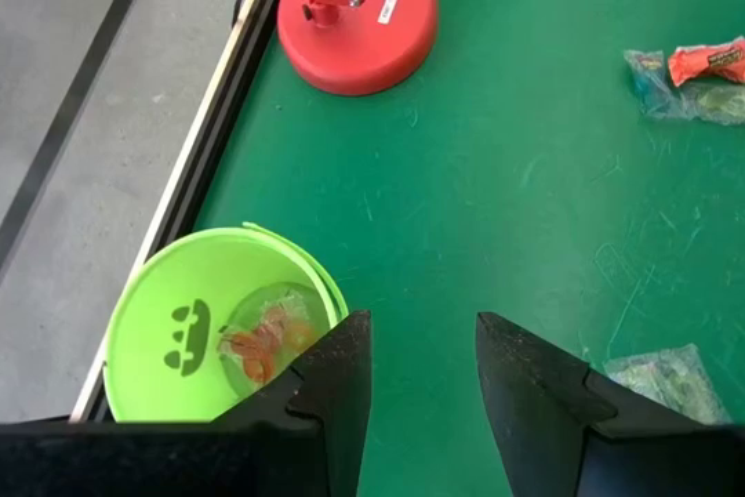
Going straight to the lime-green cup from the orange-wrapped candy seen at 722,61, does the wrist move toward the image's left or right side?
Left
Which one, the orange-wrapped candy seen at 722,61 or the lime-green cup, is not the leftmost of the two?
The orange-wrapped candy
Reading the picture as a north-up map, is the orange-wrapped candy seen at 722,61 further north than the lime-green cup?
Yes
